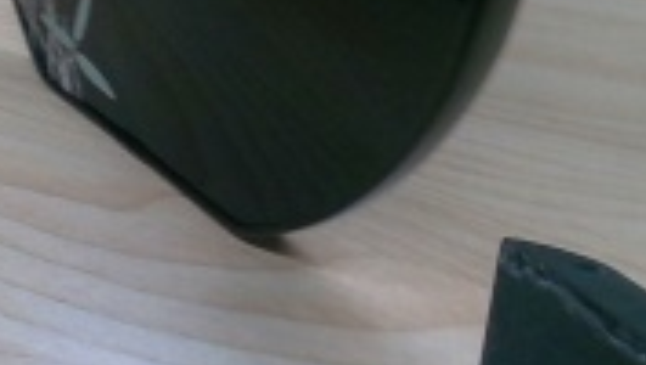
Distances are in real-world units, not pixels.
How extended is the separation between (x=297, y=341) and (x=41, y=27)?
0.430 ft

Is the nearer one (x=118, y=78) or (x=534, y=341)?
(x=534, y=341)

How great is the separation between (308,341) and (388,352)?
1.8 cm

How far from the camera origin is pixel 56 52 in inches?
9.41

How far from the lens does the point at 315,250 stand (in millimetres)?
203

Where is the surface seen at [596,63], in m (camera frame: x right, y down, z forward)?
(0.082, -0.035, 0.270)

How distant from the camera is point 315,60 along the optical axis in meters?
0.160

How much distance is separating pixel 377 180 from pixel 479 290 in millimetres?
50

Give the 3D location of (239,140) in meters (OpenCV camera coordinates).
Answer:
(-0.020, -0.010, 0.188)

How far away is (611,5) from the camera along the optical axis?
297 mm

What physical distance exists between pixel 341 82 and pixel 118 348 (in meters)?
0.077

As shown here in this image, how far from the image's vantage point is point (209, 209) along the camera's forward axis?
21.0cm

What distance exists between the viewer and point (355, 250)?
0.204 m

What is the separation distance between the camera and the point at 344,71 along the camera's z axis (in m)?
0.156

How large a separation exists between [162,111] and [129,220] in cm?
3.0

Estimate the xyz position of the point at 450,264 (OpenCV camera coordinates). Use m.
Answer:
(0.030, 0.020, 0.202)

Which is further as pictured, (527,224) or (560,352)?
(527,224)

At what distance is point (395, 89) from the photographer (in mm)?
149

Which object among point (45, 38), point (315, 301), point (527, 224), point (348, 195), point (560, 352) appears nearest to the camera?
point (560, 352)

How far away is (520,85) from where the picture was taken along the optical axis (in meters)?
0.260

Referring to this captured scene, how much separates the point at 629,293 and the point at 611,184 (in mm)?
142

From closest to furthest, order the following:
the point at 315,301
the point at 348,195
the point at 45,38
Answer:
the point at 348,195 → the point at 315,301 → the point at 45,38

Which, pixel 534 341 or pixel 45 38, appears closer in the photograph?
pixel 534 341
